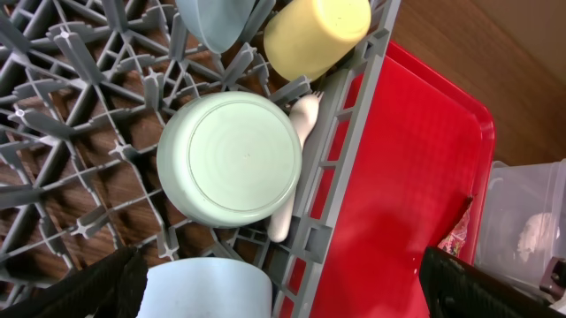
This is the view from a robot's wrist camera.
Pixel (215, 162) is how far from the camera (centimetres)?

20.0

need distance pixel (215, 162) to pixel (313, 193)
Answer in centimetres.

10.6

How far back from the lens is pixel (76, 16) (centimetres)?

24.5

